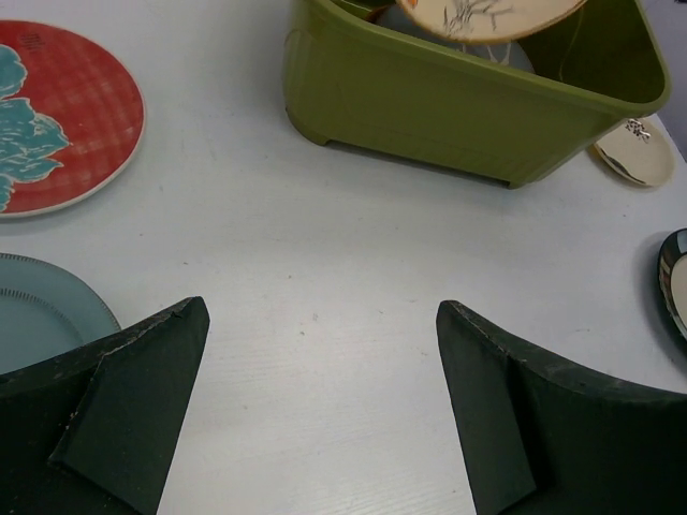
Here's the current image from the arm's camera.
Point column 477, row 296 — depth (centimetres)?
The camera is 44.6 cm from point column 477, row 296.
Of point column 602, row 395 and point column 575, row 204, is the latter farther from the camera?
Yes
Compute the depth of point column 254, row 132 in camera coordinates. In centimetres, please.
It's roughly 45.6 cm from the lens.
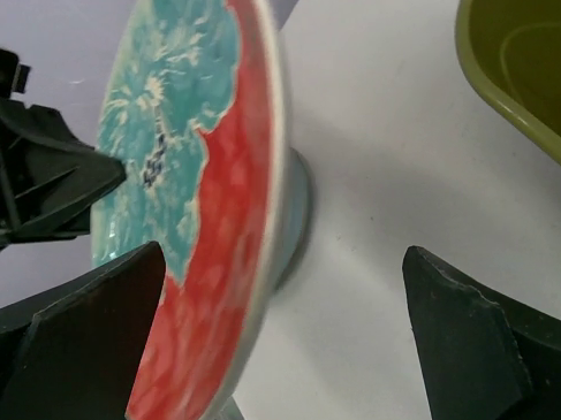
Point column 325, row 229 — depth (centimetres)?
The camera is 49.5 cm from point column 325, row 229.
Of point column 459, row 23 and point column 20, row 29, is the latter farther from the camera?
Yes
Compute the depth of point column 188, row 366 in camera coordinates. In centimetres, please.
It's roughly 16.6 cm from the lens.
